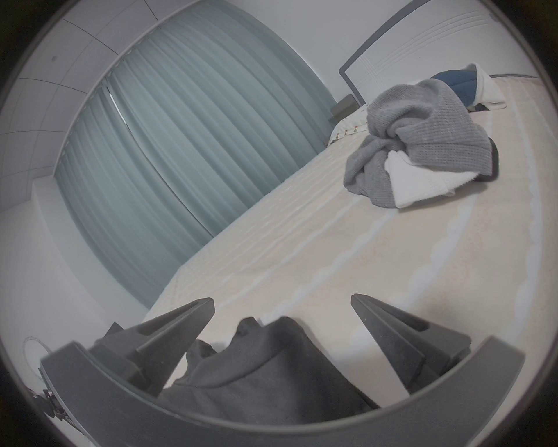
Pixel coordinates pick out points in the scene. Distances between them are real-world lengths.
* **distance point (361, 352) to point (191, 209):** 145.1 centimeters.
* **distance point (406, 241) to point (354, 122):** 85.9 centimeters.
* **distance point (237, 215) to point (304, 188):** 94.3 centimeters.
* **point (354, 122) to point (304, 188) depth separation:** 20.1 centimeters.
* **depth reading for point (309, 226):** 25.8 centimeters.
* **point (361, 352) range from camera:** 7.3 centimeters.
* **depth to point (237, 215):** 130.8 centimeters.
